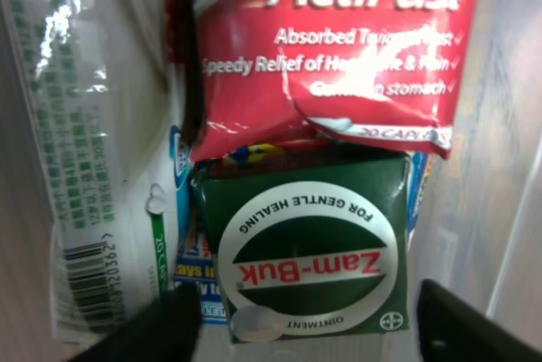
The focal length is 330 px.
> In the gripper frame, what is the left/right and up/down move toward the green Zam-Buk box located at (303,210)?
right 0.2 cm / up 2.4 cm
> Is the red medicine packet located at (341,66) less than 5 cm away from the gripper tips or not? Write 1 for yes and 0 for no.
0
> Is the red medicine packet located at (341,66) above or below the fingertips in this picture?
above
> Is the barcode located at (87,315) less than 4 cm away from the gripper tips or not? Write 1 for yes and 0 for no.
0
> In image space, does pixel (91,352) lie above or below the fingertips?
below
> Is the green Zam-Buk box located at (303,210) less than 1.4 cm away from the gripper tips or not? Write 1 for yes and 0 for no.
0
